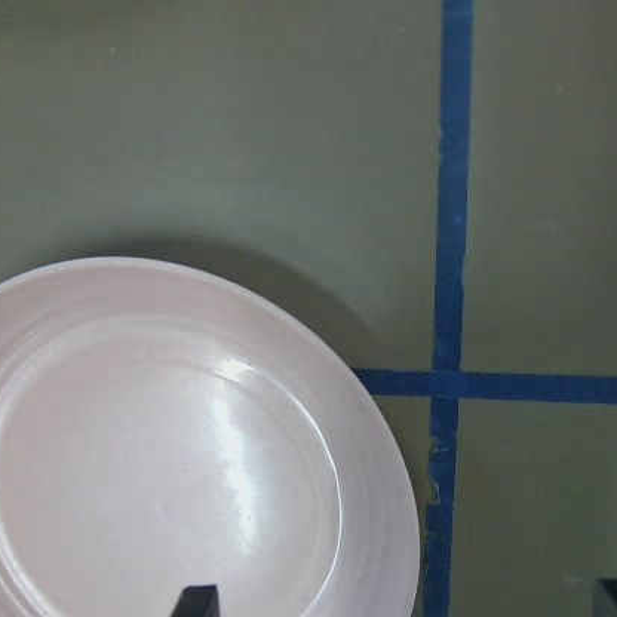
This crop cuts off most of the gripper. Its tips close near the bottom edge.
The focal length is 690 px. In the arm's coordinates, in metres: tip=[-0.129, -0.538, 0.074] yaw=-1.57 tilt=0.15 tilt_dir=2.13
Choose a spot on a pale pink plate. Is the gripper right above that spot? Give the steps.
Pale pink plate: at (123, 433)
Going straight down, the gripper lands at: (417, 463)
Gap right in the image ≈ -0.112 m
Gap up in the image ≈ 0.010 m
Image right, in the arm's axes = (cos(yaw), sin(yaw)) = (cos(-1.57), sin(-1.57)) = (0.001, -1.000)
Image up, in the arm's axes = (-sin(yaw), cos(yaw)) = (1.000, 0.001)
Move = gap right * image right + gap up * image up = -0.112 * (0.001, -1.000) + 0.010 * (1.000, 0.001) = (0.010, 0.112) m
Target = tip + move = (-0.129, -0.538) + (0.010, 0.112) = (-0.119, -0.426) m
Length of the move = sqrt(0.010^2 + 0.112^2) = 0.112 m
Lined up (within 0.02 m)? 0.112 >= 0.02, so no
